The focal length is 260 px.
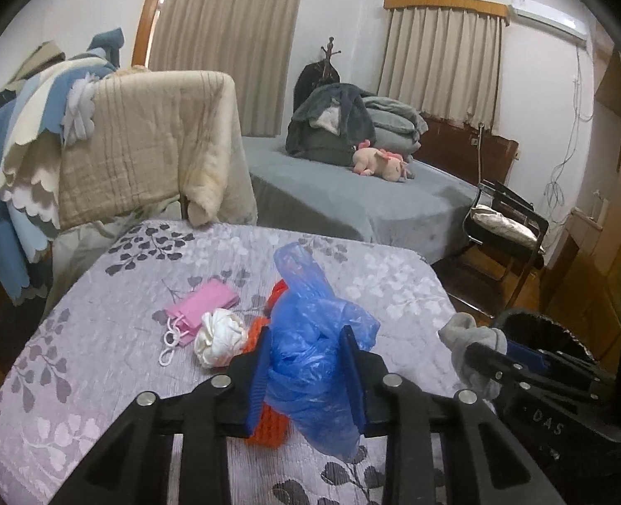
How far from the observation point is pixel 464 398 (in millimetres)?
60

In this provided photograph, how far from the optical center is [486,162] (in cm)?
183.3

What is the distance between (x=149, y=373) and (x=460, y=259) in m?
1.871

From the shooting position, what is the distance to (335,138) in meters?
1.362

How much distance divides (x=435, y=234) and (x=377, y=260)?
0.825 metres

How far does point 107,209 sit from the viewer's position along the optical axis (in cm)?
37.1

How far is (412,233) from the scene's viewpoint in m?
0.922

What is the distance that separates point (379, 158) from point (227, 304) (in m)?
1.175

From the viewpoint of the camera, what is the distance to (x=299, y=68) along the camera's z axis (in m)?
2.338

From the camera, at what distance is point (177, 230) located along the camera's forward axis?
41.5 cm

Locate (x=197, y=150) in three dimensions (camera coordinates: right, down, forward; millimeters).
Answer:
(-223, -207, 441)

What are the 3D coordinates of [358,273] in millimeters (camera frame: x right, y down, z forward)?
(74, 32, 387)

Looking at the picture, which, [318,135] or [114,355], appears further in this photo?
[318,135]

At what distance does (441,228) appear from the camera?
1121mm

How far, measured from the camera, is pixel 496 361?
0.122 meters

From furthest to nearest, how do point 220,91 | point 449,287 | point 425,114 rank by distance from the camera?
point 425,114
point 449,287
point 220,91

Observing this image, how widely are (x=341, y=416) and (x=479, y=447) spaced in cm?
7.3

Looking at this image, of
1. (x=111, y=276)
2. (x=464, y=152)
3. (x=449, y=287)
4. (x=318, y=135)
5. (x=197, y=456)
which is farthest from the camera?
(x=464, y=152)

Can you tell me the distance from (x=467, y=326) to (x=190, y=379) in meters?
0.249

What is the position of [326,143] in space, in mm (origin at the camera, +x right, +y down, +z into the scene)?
(99, -645, 1411)

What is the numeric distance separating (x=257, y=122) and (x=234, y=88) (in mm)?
2276

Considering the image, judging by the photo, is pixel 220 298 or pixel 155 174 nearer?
pixel 220 298

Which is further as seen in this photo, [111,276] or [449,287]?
[449,287]
